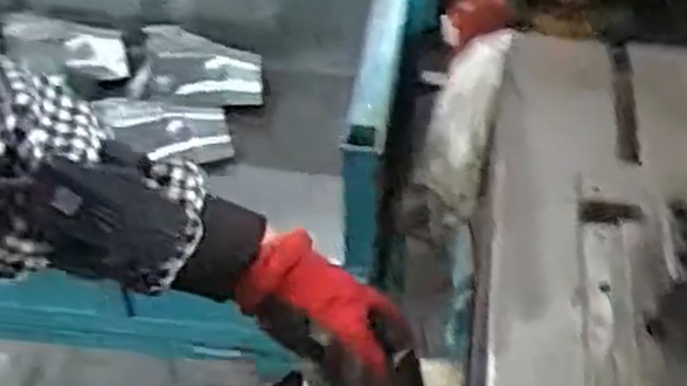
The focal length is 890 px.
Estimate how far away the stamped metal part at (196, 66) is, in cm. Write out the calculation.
Opposite edges: (146, 60), (263, 74)
Real size: about 19.5 cm
Size in the image = sqrt((263 - 146)^2 + (74 - 60)^2) = 118 px
Depth = focal length * real size / size in the image = 890 * 19.5 / 118 = 147.1 cm
